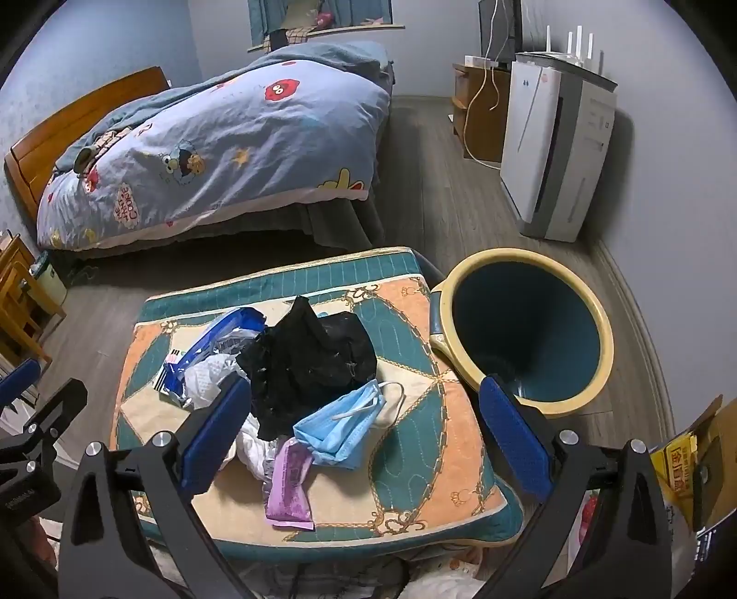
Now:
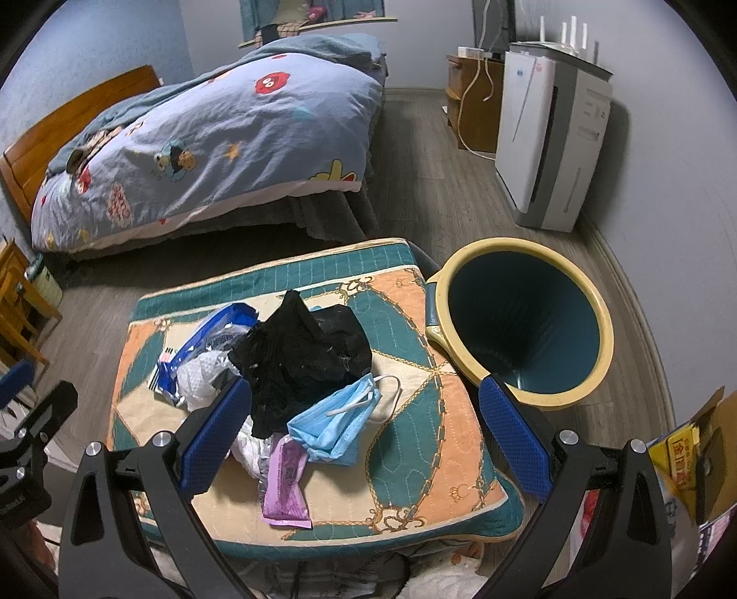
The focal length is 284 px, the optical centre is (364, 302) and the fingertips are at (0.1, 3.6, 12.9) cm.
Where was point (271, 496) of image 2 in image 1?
[274, 498]
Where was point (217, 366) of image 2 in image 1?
[225, 369]
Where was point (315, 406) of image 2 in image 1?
[321, 410]
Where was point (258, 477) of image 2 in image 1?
[262, 479]
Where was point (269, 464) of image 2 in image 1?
[274, 466]
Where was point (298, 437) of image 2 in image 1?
[304, 439]
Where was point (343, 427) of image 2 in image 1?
[348, 431]
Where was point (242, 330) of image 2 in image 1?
[250, 334]
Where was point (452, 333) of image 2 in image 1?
[455, 341]
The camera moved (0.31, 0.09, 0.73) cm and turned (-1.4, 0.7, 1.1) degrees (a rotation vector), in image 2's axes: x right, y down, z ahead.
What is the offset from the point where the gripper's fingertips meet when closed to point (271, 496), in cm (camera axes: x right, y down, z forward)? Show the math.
Same point in image 1: (274, 498)
Lens distortion: too large to triangulate
Estimated depth ≈ 20.2 cm
Right of the camera ≈ -8.5 cm
Down from the camera ≈ 17.6 cm
From the fingertips = (right, down, depth) − fingertips = (-8.5, 17.6, 20.2) − (0.1, 3.6, 12.9) = (-8.6, 14.0, 7.3) cm
Is that point where the fingertips would close? no
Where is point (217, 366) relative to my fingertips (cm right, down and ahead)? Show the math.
Same point in image 1: (225, 369)
Lens distortion: too large to triangulate
Estimated depth ≈ 24.1 cm
Right of the camera ≈ -14.1 cm
Down from the camera ≈ 6.1 cm
From the fingertips = (right, down, depth) − fingertips = (-14.1, 6.1, 24.1) − (0.1, 3.6, 12.9) = (-14.2, 2.5, 11.2) cm
Is that point where the fingertips would close? no
